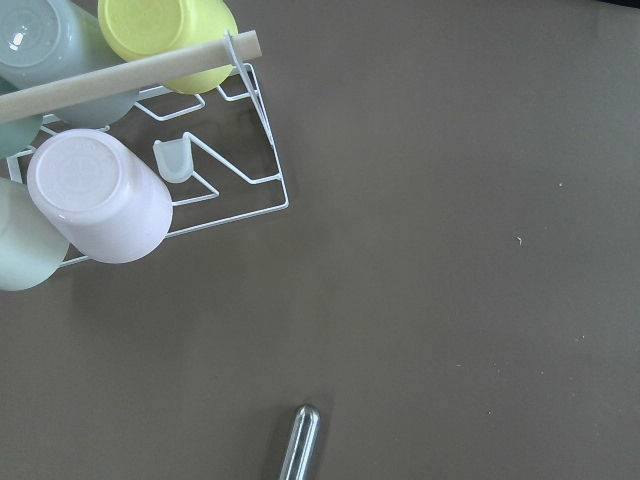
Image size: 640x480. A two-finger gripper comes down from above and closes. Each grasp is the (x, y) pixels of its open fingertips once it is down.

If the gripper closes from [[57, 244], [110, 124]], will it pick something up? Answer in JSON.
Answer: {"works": true}

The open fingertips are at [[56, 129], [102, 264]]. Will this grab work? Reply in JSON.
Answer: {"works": true}

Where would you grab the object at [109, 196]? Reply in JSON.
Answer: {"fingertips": [[86, 260], [124, 125]]}

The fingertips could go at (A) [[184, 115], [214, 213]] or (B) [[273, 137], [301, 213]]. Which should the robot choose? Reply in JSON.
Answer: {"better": "A", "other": "slips"}

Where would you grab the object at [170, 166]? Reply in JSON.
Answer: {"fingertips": [[164, 193], [210, 132]]}

